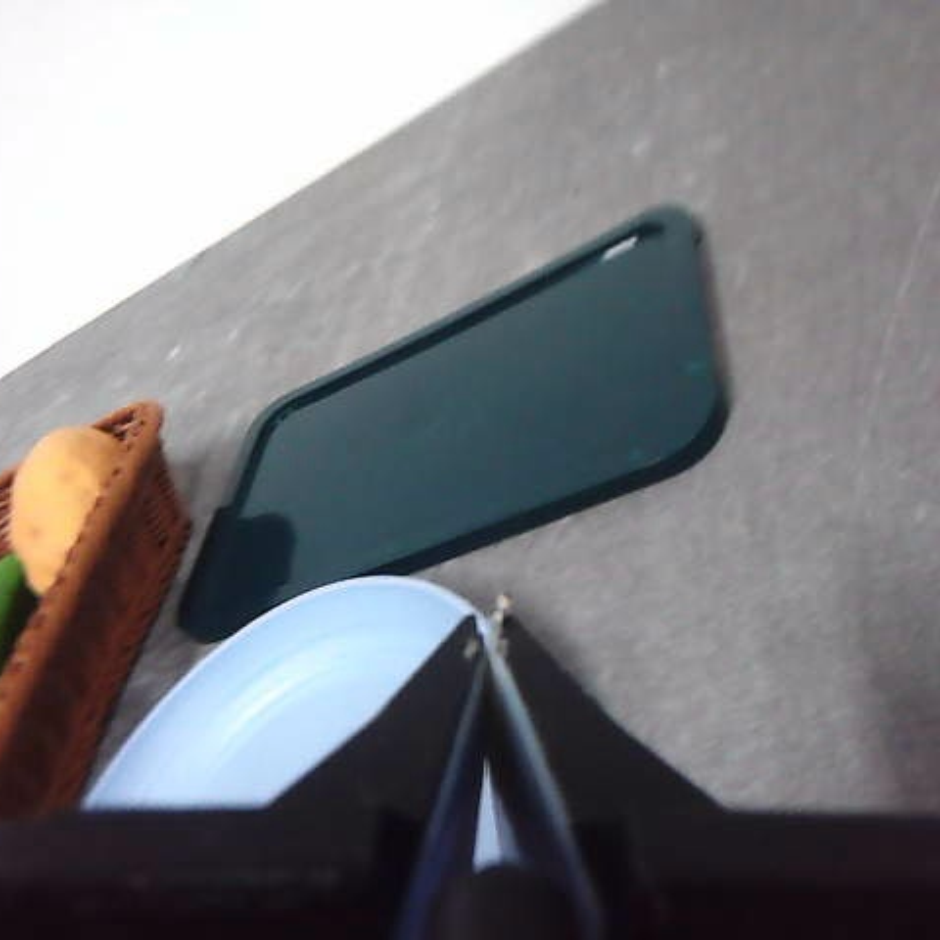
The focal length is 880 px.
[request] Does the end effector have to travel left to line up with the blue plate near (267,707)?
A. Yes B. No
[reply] A. Yes
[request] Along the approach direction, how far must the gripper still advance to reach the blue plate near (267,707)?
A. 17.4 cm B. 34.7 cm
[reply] A. 17.4 cm
